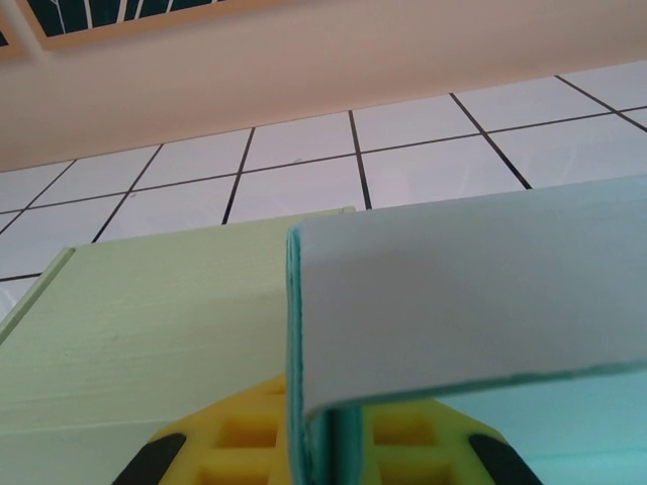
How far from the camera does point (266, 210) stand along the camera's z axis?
0.282m

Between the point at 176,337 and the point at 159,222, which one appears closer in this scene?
the point at 176,337

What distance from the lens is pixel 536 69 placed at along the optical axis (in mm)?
405

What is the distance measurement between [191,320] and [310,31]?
34.1 cm

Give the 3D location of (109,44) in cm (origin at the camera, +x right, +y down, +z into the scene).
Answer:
(-21.3, -20.1, 39.9)

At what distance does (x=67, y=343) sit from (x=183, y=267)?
53mm

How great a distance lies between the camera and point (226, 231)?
0.638ft

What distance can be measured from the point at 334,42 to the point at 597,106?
9.51 inches

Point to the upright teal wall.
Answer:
[465, 293]

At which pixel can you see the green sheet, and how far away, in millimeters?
(153, 323), 154 millimeters

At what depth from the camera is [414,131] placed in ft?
1.109

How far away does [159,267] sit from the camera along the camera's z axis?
18.1 centimetres

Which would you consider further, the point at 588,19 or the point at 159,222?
the point at 588,19

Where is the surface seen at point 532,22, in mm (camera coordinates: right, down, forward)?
(206, -217, 386)

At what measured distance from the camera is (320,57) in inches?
15.95

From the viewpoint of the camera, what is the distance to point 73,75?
41.5 centimetres

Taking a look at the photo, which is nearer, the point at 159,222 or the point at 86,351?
the point at 86,351

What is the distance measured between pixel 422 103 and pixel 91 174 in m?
0.330

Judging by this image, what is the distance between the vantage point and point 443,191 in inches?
10.29
